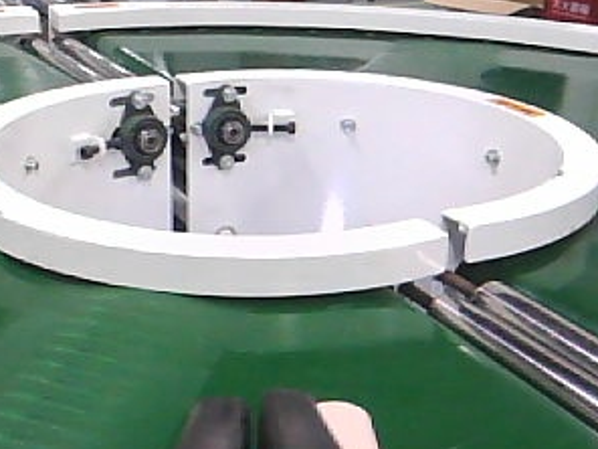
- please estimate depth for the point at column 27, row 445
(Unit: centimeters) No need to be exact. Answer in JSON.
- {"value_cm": 55}
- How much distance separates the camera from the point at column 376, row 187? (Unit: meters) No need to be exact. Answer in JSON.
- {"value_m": 1.24}
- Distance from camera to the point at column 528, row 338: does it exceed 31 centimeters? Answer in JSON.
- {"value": true}
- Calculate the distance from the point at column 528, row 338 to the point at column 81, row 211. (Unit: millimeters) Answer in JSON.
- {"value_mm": 592}
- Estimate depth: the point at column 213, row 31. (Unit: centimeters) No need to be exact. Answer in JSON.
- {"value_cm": 173}
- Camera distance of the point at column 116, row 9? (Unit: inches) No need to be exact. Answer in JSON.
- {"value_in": 66}
